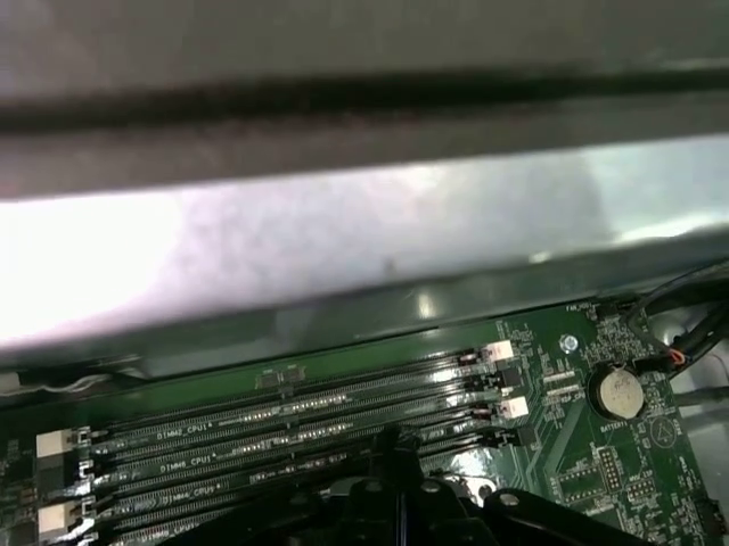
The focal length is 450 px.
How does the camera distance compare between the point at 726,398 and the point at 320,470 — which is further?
the point at 726,398

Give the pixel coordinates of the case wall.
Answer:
(342, 238)

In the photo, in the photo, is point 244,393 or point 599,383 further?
point 599,383

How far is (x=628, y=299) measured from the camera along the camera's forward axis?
0.20 meters

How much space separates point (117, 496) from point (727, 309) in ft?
0.90

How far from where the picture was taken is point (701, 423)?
21.1 cm

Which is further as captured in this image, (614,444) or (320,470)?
(614,444)

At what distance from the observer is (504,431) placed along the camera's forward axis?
0.16 meters

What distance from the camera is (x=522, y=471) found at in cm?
17.3

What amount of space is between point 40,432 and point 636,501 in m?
0.22

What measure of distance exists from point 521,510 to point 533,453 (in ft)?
0.27

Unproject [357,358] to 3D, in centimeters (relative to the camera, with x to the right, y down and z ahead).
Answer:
(-0.2, 3.0, 17.1)

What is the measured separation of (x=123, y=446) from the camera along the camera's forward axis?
14.8 cm

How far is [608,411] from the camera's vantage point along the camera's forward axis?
0.590ft

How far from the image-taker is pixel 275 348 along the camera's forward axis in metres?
0.15

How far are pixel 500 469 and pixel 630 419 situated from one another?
63 mm

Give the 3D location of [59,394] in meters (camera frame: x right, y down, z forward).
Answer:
(-0.098, 0.037, 0.145)

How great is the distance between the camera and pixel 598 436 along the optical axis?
183 mm
